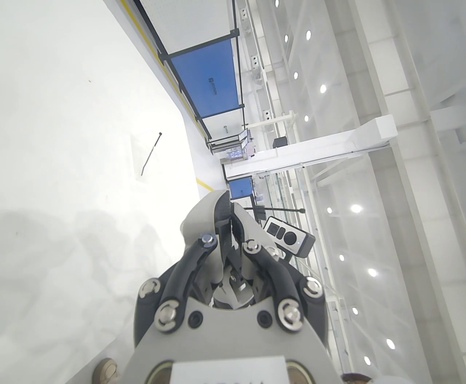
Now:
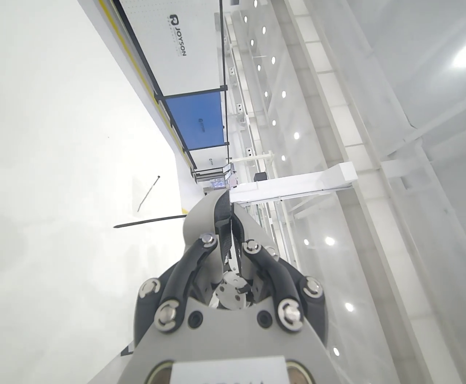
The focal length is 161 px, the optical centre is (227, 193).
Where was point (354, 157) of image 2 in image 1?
[395, 108]
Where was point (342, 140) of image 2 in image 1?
[381, 87]
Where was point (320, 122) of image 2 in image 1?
[355, 67]
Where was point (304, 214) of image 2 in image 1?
[329, 181]
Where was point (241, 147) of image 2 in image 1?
[257, 110]
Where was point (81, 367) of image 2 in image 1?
[90, 333]
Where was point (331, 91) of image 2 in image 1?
[373, 21]
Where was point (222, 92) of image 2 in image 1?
[233, 41]
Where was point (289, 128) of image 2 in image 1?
[314, 80]
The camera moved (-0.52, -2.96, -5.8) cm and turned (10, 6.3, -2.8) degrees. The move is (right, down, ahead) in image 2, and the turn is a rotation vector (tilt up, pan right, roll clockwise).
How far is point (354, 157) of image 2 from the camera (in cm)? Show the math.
Match in image 1: (395, 108)
Lens distortion: small
Without the rotation = (395, 108) rotated by (-10, -6.3, 2.8) degrees = (356, 154)
Parallax in y = 154 - 157 = -3 px, too small to triangulate
Depth ≈ 277.5 cm
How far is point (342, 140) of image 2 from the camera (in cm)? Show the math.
Match in image 1: (381, 87)
Lens distortion: small
Without the rotation = (381, 87) rotated by (-10, -6.3, 2.8) degrees = (343, 136)
Parallax in y = 136 - 140 = -4 px, too small to triangulate
Depth ≈ 286.9 cm
